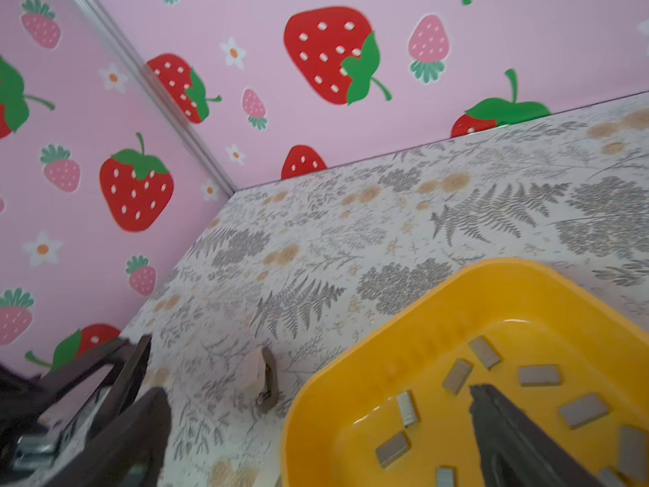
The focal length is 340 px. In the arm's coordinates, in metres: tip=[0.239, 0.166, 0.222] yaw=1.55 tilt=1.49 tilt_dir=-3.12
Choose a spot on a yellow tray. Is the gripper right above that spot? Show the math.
Yellow tray: pixel (508, 301)
Where the gripper would land: below the image
Gap right in the image ≈ 0.087 m
Gap up in the image ≈ 0.158 m
Image right, in the arm's axes = (cos(yaw), sin(yaw)) = (cos(1.55), sin(1.55)) = (0.021, 1.000)
Image up, in the arm's axes = (-sin(yaw), cos(yaw)) = (-1.000, 0.021)
Move = gap right * image right + gap up * image up = 0.087 * (0.021, 1.000) + 0.158 * (-1.000, 0.021) = (-0.156, 0.090) m
New position = tip + move = (0.239, 0.166) + (-0.156, 0.090) = (0.083, 0.256) m
Distance to move = sqrt((-0.156)^2 + 0.090^2) = 0.180 m
Lined up (within 0.02 m)? 0.180 >= 0.02, so no
